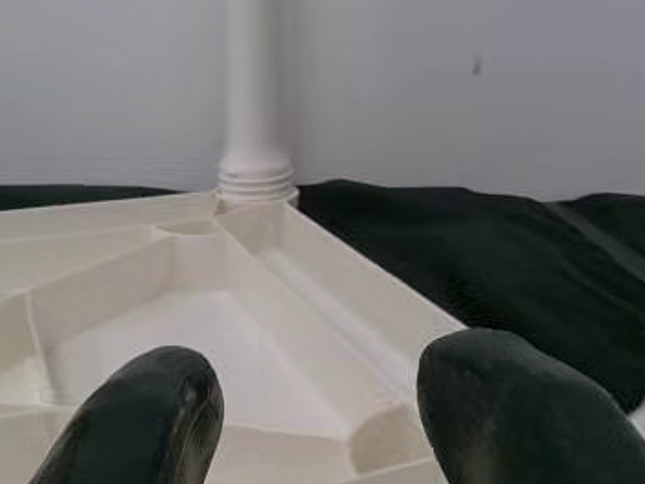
- is point (122,453) behind point (460,350) depth-wise
(Y/N)
- N
- How far back from the lens is point (157,379)?
- 8 centimeters
- camera to point (212,211) distance pls
- 50 centimeters
- How far does point (157,379) sit from point (337,46)?
- 48 centimeters
